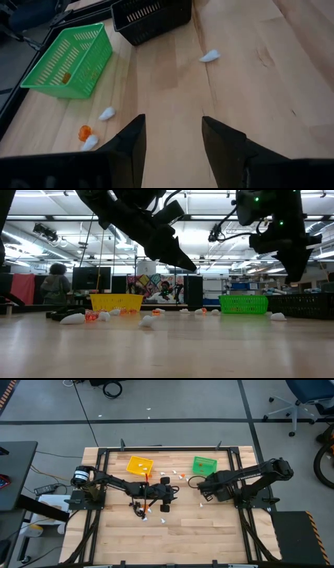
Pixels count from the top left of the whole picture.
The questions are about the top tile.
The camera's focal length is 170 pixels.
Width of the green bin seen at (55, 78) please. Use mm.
156 mm
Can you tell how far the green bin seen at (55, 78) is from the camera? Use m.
0.335 m
